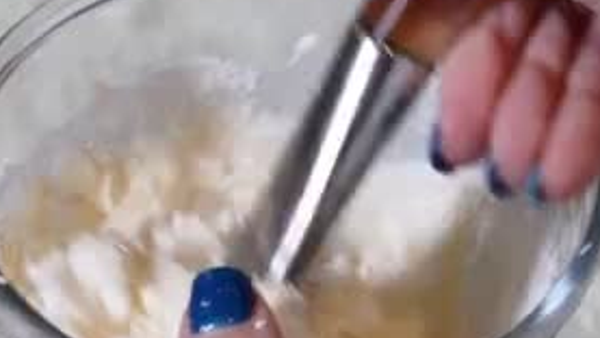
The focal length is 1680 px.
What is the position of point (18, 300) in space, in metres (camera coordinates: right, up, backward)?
(-0.07, -0.03, -0.44)

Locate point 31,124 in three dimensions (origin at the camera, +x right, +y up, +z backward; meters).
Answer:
(-0.08, 0.01, -0.53)

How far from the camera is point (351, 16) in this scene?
548mm

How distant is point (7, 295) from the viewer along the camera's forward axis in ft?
1.44

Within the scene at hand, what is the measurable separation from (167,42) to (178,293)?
4.2 inches

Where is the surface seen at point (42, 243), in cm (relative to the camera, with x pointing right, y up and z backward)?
(-8, -2, -51)

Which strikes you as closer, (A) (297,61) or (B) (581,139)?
(B) (581,139)

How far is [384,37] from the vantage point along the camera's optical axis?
17.8 inches

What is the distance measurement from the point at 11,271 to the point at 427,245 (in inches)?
5.0

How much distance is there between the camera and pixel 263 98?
1.86 ft

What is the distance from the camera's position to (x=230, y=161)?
55 cm

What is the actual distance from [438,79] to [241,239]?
8 centimetres

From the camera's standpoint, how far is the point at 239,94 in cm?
57

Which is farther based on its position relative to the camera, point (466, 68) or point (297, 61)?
point (297, 61)

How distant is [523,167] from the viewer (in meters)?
0.48

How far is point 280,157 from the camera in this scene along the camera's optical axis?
52 cm

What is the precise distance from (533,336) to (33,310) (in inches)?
5.1

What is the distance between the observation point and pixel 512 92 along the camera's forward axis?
19.0 inches

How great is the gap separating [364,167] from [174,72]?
95 mm
